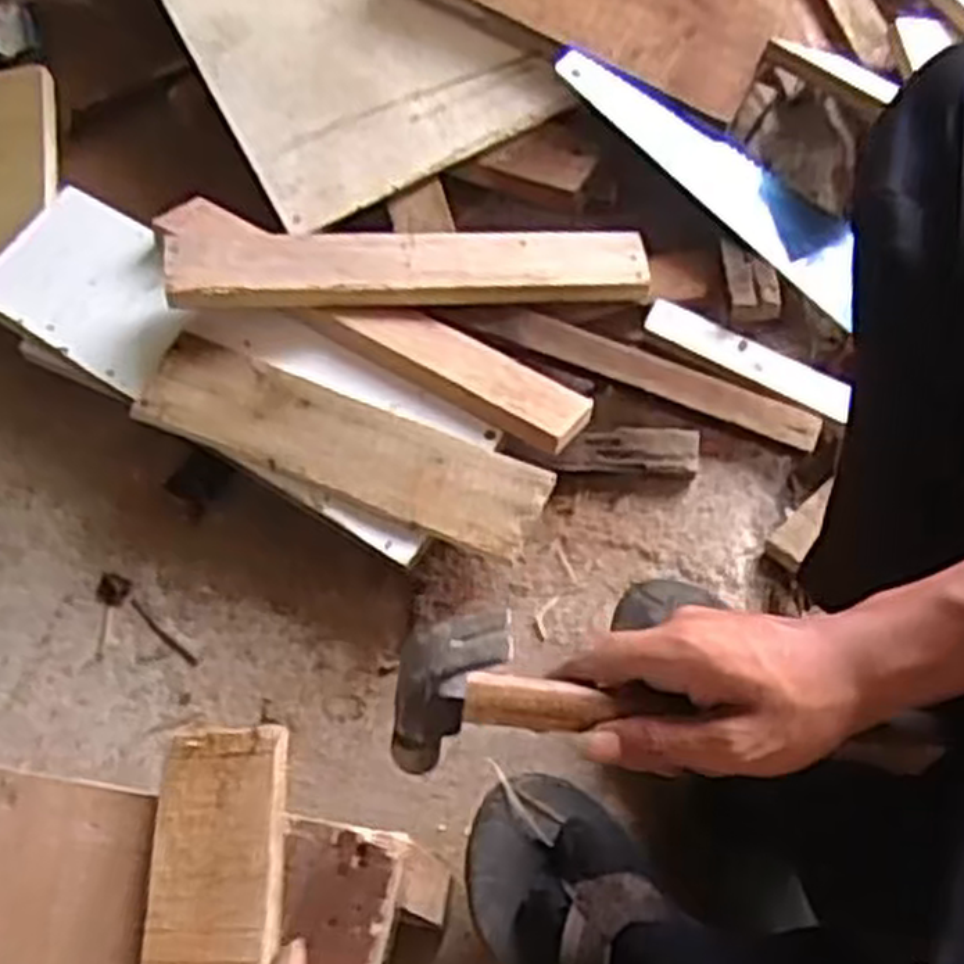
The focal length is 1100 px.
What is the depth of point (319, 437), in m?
0.74
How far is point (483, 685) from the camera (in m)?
0.45
